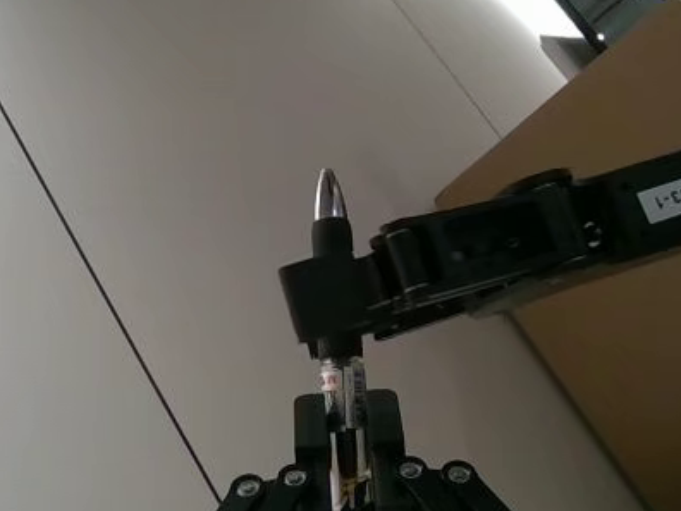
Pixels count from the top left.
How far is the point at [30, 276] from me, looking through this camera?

The point at [30, 276] sits about 58.8 cm away.

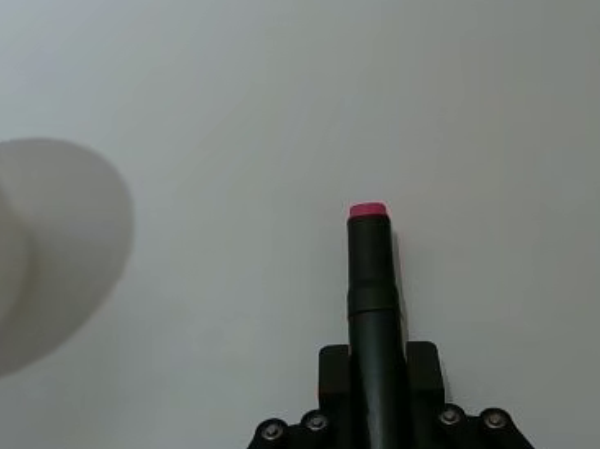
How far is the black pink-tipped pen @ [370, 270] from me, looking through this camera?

The black pink-tipped pen @ [370, 270] sits about 18.0 cm away.

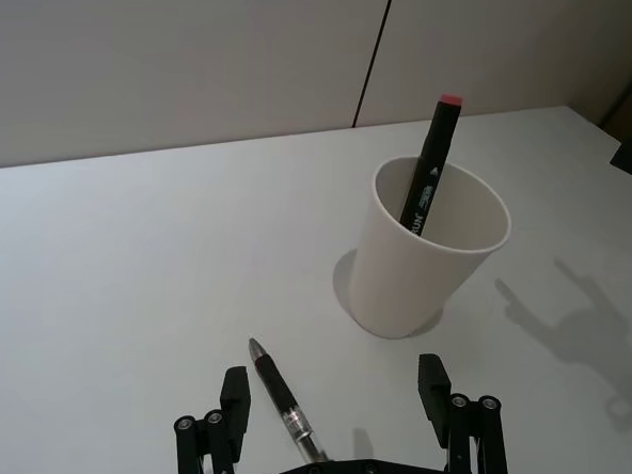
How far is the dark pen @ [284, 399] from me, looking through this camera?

The dark pen @ [284, 399] sits about 24.9 cm away.

